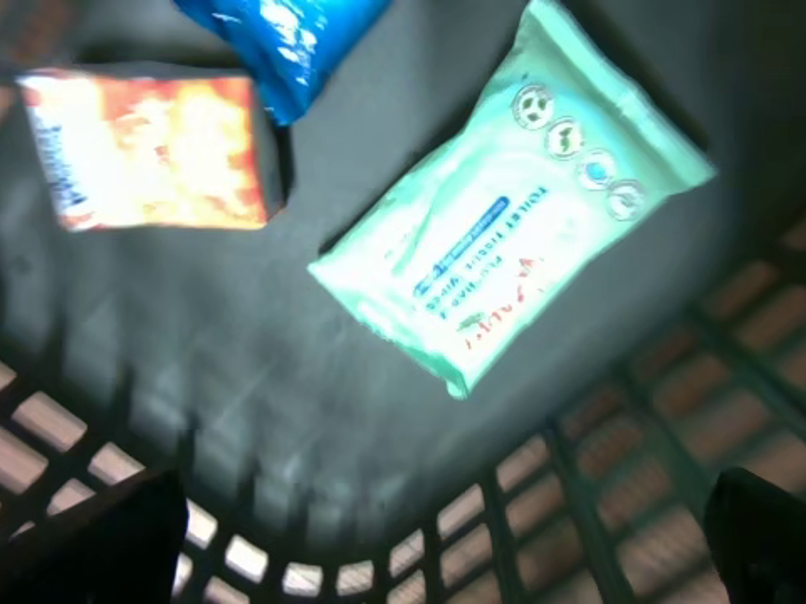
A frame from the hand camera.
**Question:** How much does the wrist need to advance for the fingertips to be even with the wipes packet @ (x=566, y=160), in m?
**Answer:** Roughly 0.130 m

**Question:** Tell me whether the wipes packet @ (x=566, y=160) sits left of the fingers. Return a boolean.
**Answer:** False

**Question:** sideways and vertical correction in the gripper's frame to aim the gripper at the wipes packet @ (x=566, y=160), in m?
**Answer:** 0.046 m right / 0.032 m up

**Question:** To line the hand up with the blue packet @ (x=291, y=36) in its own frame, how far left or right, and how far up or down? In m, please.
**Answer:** 0.050 m left / 0.073 m up

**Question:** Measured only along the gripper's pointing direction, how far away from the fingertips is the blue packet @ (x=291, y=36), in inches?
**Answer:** Roughly 5.2 in

